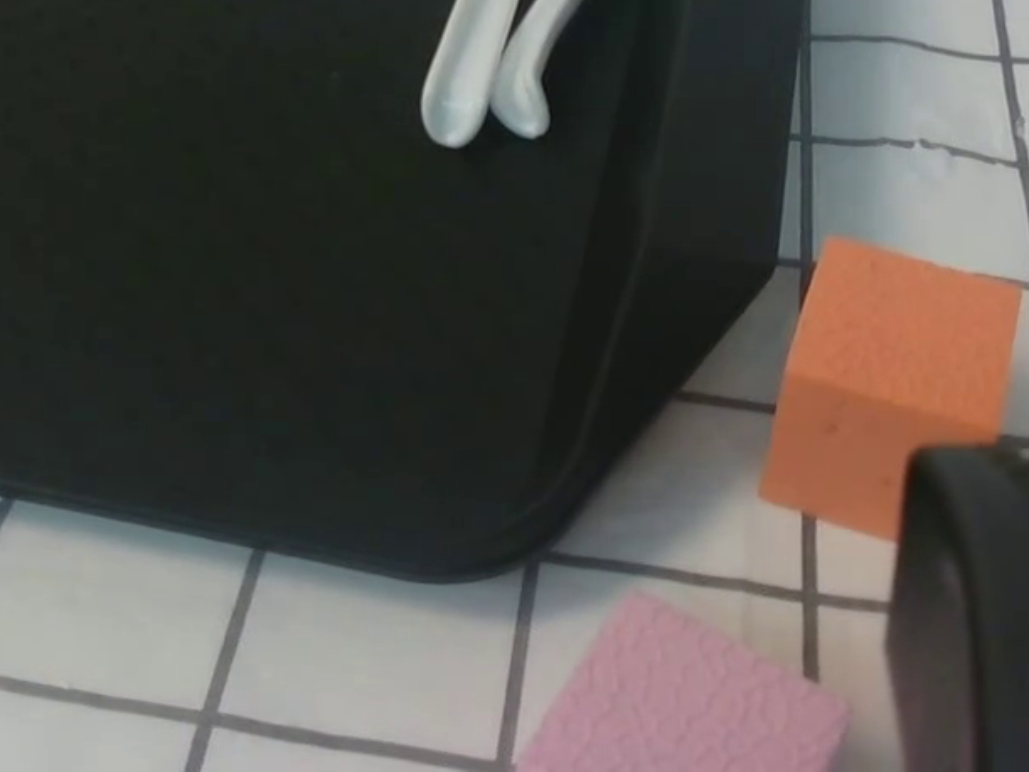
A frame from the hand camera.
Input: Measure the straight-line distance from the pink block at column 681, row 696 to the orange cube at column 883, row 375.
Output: 0.07 m
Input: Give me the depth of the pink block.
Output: Maybe 0.22 m.
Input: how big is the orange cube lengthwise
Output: That's around 0.05 m.
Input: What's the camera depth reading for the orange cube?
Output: Somewhere near 0.26 m.
